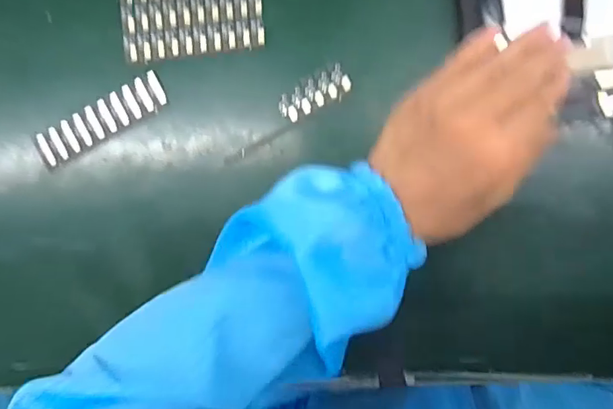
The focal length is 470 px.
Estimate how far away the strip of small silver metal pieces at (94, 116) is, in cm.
32.2
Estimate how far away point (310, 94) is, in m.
0.306
